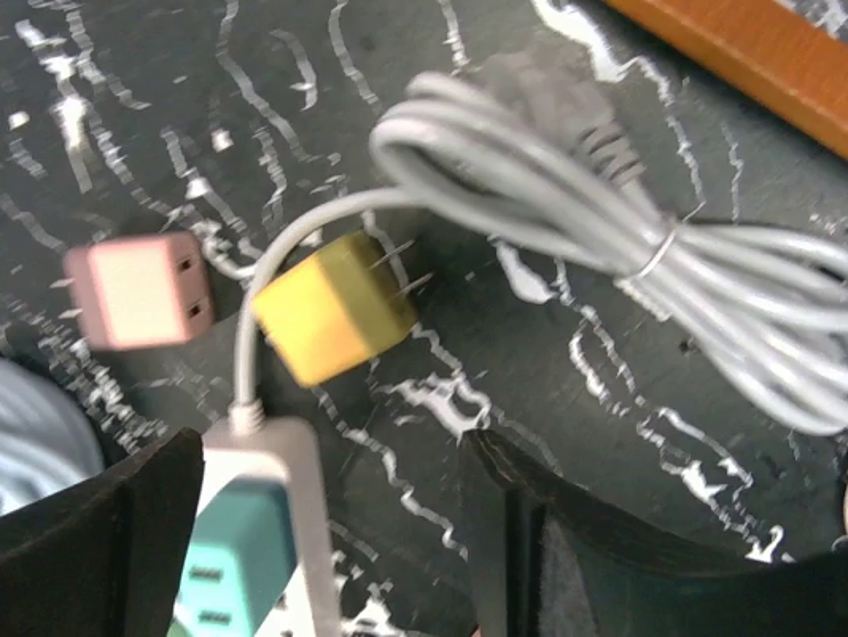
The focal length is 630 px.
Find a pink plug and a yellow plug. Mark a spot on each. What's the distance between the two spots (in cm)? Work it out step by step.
Pink plug: pixel (137, 290), depth ≈ 23.3 cm
Yellow plug: pixel (336, 311), depth ≈ 21.4 cm
Difference in the image plane ≈ 7.6 cm
Depth difference = 23.3 - 21.4 = 1.9 cm
Straight-line distance = √(difference in the image plane² + depth difference²) = √(7.6² + 1.9²) = 7.8 cm
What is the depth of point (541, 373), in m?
0.231
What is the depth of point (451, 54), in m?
0.202
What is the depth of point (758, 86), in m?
0.165
